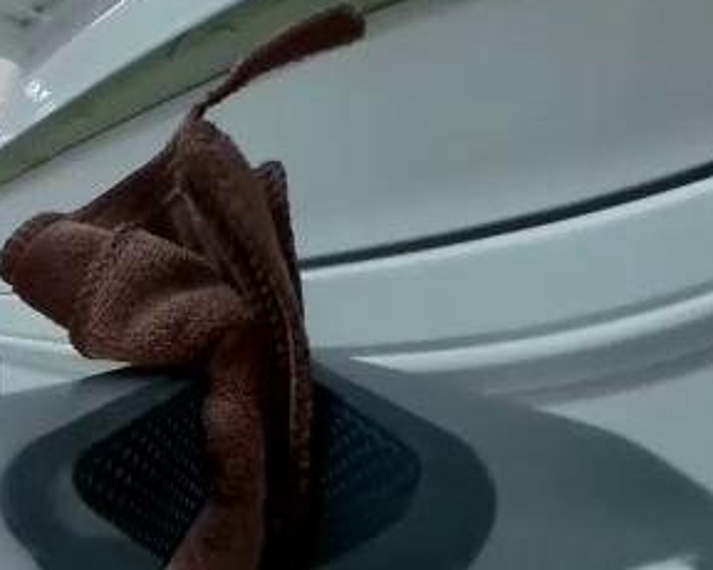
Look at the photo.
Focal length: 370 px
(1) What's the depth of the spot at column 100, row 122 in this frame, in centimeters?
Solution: approximately 16.6 centimeters
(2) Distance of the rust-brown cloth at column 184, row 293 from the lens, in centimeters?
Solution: approximately 8.7 centimeters
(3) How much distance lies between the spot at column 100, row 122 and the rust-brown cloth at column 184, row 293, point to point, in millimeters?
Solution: approximately 159 millimeters
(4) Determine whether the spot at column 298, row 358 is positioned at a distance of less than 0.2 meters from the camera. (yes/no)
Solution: yes
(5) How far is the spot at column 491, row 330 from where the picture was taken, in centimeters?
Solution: approximately 12.7 centimeters
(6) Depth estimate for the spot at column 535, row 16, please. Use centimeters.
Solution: approximately 11.1 centimeters
